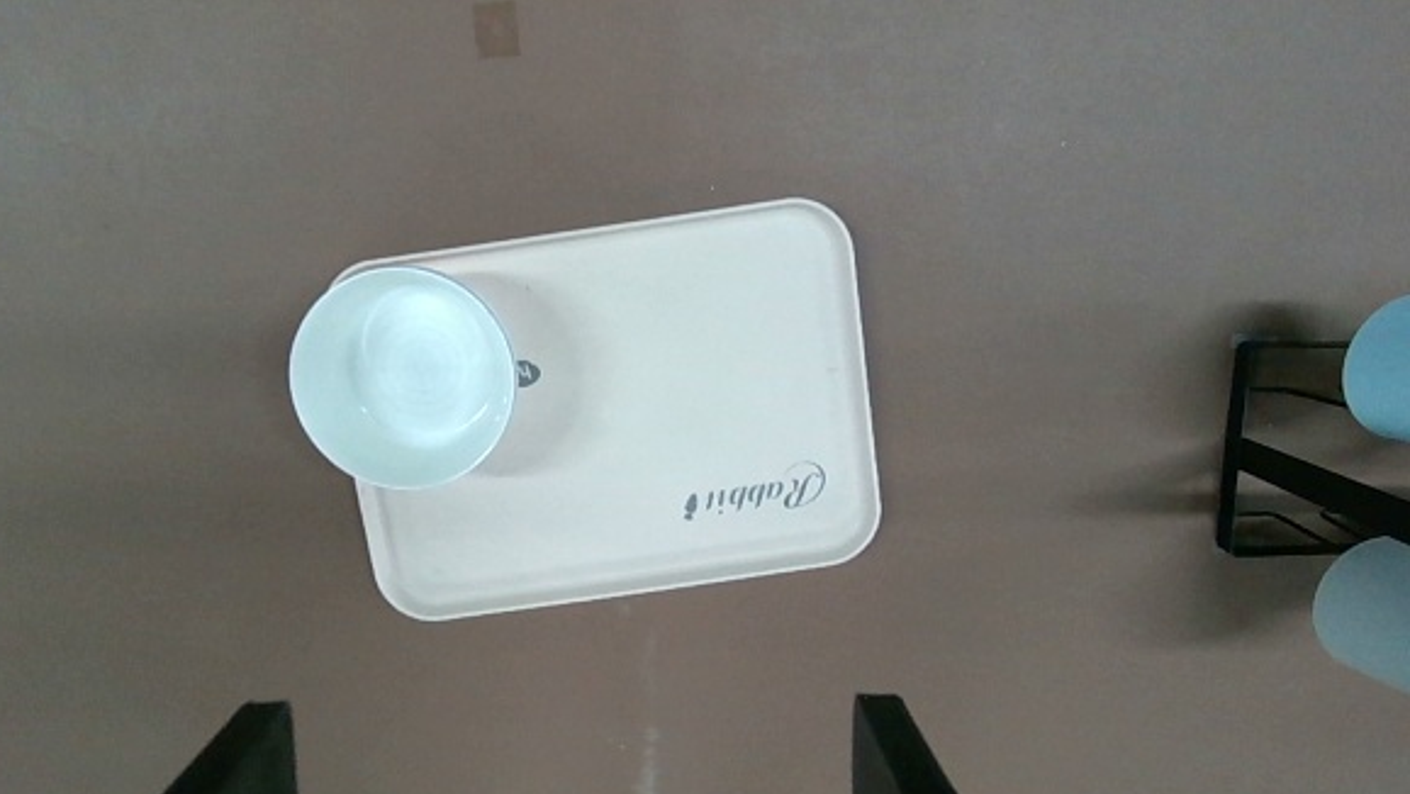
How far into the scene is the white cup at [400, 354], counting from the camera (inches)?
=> Somewhere near 21.1 inches.
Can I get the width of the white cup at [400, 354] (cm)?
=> Approximately 11.9 centimetres.
